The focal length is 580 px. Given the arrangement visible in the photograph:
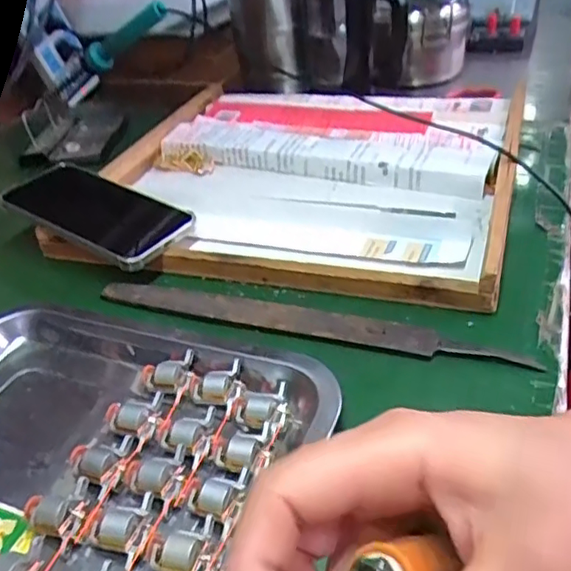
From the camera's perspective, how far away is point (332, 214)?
46.9 centimetres

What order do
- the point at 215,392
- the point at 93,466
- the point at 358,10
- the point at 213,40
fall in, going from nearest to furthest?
1. the point at 93,466
2. the point at 215,392
3. the point at 358,10
4. the point at 213,40

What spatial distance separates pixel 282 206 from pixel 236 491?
0.901ft

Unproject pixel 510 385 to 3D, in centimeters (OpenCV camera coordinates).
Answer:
(12.6, 5.6, 32.5)

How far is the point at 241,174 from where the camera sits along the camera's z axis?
588mm

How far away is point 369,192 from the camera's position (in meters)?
0.539

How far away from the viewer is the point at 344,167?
1.770 feet

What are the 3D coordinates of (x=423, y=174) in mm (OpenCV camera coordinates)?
(120, -97, 507)

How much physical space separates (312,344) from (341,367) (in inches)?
1.12

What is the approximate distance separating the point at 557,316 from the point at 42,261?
0.410m

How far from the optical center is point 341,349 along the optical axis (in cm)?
36.5

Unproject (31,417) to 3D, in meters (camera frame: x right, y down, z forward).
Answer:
(-0.153, 0.079, 0.350)

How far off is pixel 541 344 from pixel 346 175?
255 mm

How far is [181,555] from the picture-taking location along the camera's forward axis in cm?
25.3

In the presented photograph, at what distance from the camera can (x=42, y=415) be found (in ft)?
1.146

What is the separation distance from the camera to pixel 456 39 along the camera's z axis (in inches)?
32.74

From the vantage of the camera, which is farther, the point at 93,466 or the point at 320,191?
the point at 320,191

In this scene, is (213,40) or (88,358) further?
(213,40)

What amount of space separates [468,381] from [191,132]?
422 millimetres

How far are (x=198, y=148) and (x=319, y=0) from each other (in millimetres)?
260

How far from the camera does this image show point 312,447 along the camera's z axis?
15.8 centimetres

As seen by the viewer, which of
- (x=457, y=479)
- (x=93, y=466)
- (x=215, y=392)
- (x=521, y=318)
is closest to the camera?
(x=457, y=479)

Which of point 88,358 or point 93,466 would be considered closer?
point 93,466
